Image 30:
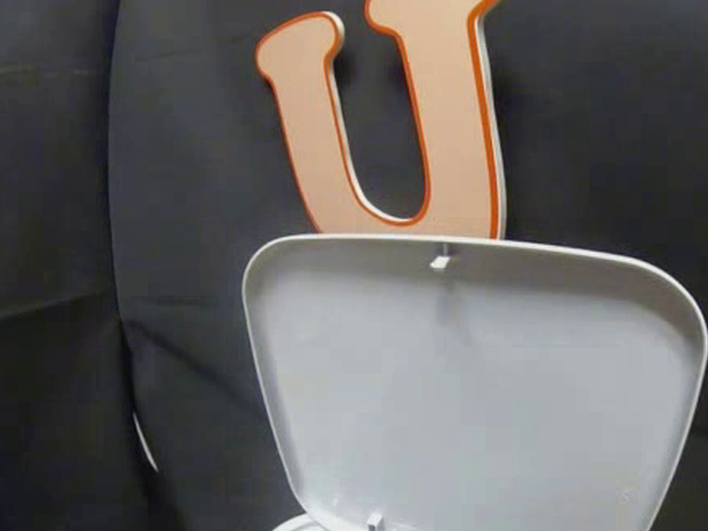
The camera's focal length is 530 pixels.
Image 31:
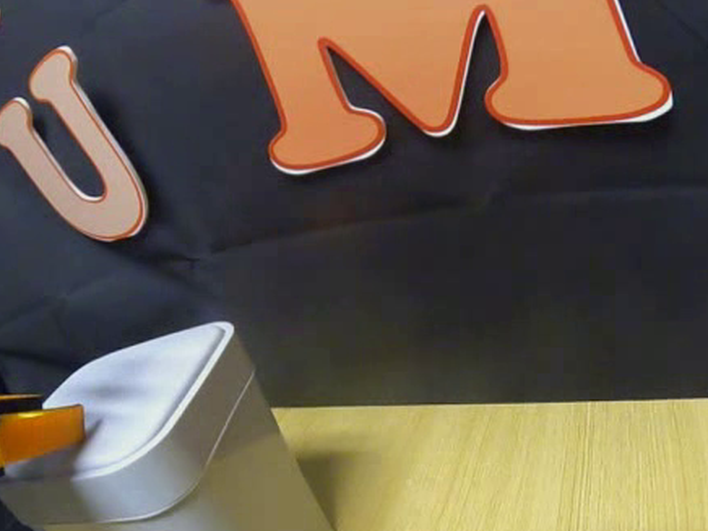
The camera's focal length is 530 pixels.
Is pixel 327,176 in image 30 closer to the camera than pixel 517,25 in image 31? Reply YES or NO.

NO.

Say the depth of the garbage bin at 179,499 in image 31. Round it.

Roughly 12 in.

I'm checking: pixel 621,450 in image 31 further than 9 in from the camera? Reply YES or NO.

YES.

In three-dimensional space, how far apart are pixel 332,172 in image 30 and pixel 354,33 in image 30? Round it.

Roughly 6 in.

